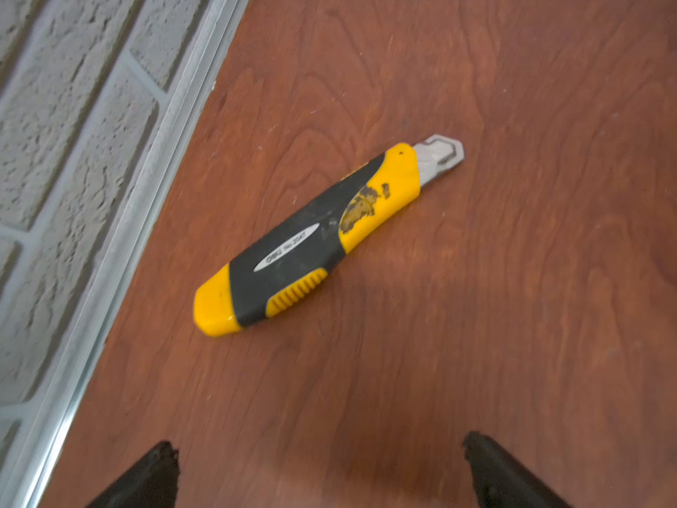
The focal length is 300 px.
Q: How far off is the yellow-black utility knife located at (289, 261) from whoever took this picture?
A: ~5.8 inches
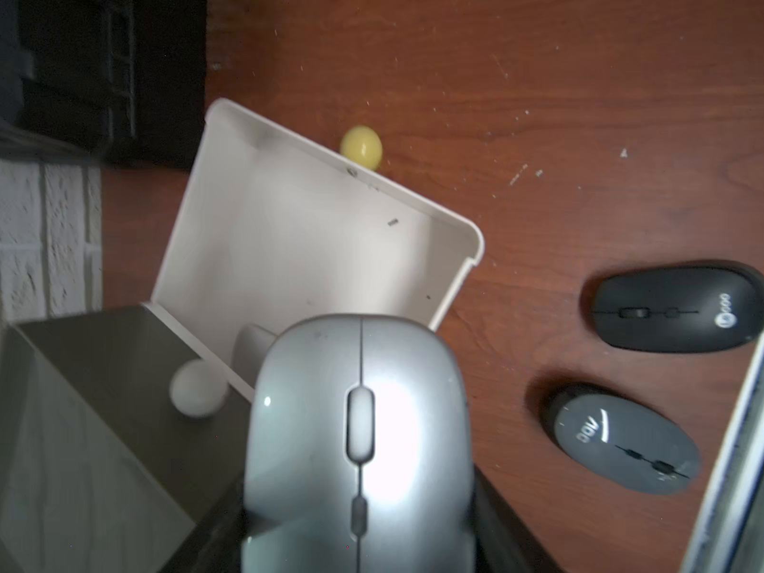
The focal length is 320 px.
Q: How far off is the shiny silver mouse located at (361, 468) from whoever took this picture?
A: ~3.0 inches
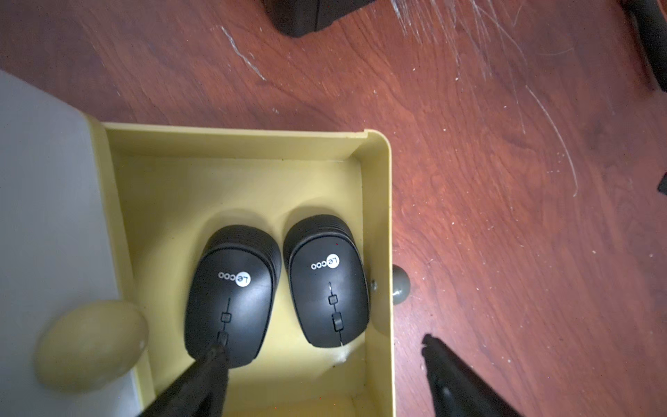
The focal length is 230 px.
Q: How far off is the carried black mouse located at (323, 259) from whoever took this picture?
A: ~6.7 inches
